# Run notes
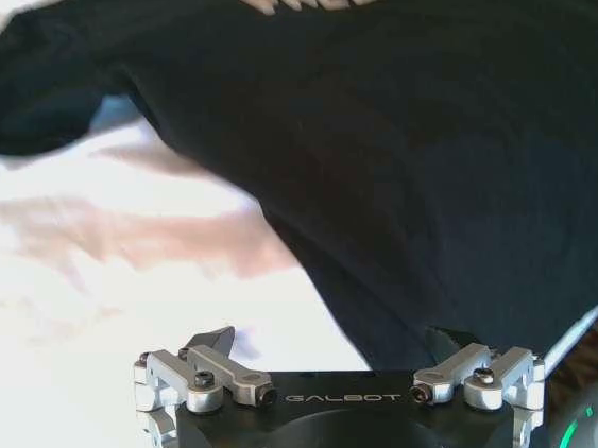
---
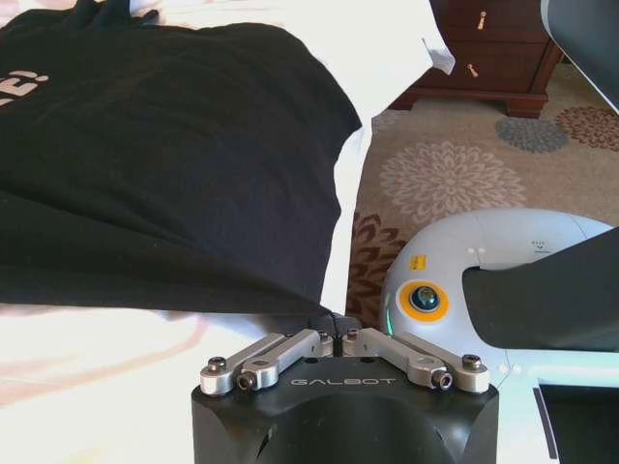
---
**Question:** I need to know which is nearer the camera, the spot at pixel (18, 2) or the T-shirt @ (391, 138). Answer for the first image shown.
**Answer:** The T-shirt @ (391, 138), by the look of it.

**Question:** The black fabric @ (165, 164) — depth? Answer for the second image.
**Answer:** Roughly 327 millimeters from the viewpoint.

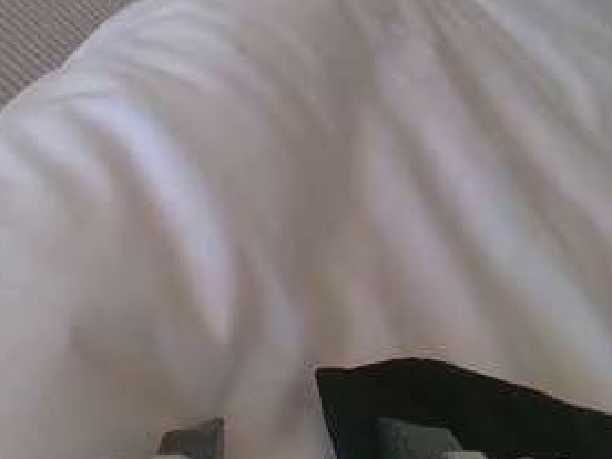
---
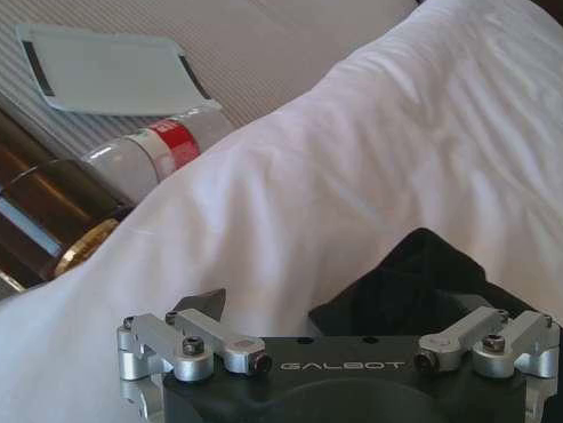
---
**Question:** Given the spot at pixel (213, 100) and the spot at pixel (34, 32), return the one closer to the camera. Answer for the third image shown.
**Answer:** The spot at pixel (213, 100) is nearer.

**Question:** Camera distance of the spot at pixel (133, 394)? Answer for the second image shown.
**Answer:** Looks like 211 millimeters.

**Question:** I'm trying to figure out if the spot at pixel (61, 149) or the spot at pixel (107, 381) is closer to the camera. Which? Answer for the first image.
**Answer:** The spot at pixel (107, 381) is closer to the camera.

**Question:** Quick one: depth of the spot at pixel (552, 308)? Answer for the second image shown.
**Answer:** Around 566 millimeters.

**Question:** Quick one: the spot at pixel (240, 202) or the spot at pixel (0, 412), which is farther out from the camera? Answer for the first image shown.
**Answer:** Farther: the spot at pixel (240, 202)

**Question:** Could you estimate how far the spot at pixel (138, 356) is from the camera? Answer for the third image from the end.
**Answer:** Estimated at 221 millimeters.

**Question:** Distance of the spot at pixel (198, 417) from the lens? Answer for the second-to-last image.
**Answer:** Close to 205 millimeters.

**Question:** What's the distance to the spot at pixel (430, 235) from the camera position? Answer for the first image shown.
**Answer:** 270 millimeters.

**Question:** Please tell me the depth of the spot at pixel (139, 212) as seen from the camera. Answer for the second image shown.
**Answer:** The depth is 289 millimeters.

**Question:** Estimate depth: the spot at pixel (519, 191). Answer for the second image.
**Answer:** 1163 millimeters.

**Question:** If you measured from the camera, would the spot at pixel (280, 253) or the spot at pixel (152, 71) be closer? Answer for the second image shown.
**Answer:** The spot at pixel (280, 253), I think.

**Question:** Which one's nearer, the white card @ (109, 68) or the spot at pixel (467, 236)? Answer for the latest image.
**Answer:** The spot at pixel (467, 236) is the nearer one.

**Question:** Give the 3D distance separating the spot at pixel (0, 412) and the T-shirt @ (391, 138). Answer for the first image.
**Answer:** They're about 280 millimeters apart.

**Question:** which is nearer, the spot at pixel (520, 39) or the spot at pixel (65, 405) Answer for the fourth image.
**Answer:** The spot at pixel (65, 405) is closest.

